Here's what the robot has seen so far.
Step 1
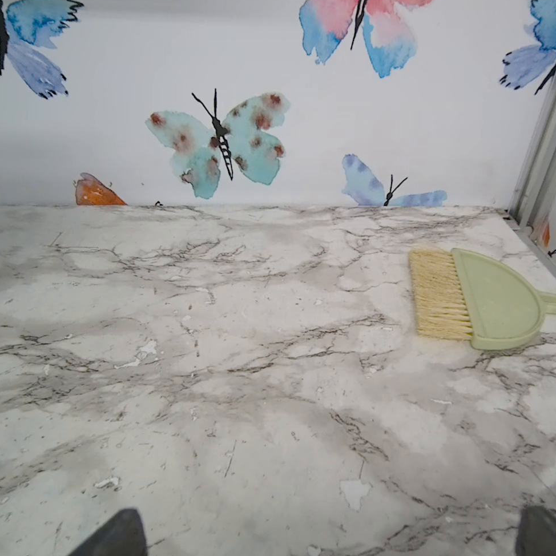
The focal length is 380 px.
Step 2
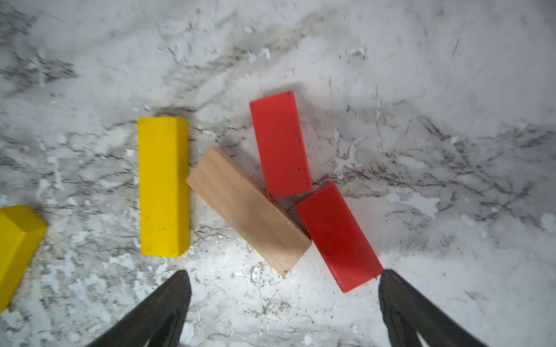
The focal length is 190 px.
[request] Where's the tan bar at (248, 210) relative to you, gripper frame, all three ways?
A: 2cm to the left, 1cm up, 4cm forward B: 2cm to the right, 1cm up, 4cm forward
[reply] A
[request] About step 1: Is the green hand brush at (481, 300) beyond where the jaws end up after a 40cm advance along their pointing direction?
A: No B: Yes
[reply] A
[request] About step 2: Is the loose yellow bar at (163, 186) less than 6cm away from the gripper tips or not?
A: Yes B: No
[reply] B
